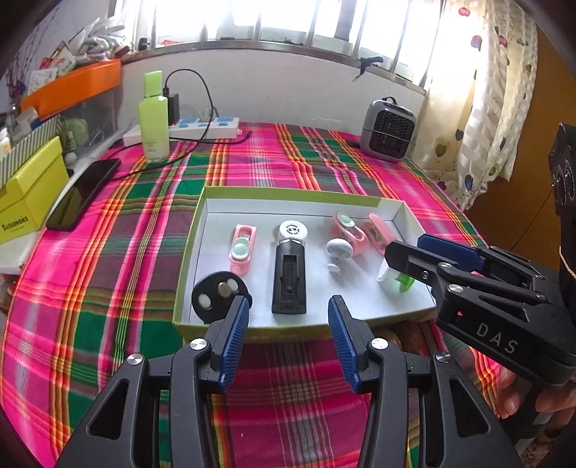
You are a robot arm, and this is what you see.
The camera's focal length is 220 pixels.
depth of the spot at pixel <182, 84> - 418 mm
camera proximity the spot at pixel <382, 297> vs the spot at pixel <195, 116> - the spot at pixel <382, 297>
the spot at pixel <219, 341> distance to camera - 79 mm
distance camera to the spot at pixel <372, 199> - 246 mm
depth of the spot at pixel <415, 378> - 61 mm
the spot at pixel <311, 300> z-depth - 183 mm
